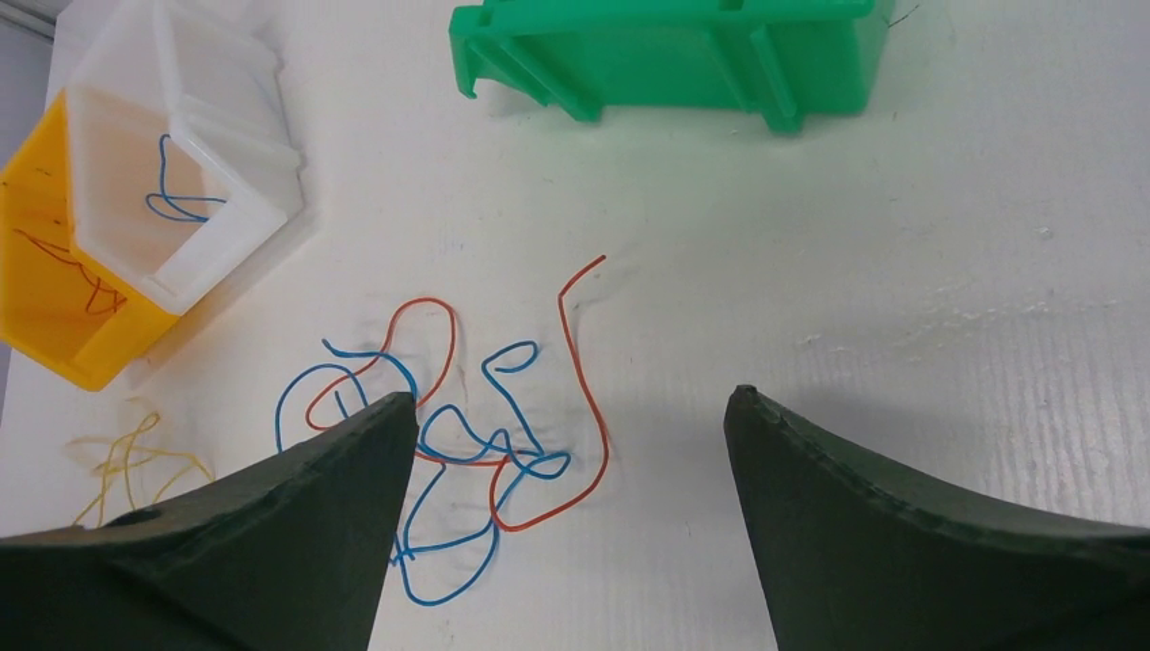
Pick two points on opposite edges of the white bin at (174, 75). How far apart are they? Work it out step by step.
Physical span ≈ 17.5 cm
Edges: (99, 261), (257, 42)
Span in pixels = √((257 − 99)² + (261 − 42)²) = 270 px
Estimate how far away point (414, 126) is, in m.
0.334
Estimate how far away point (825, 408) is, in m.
0.204
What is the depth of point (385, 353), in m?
0.319
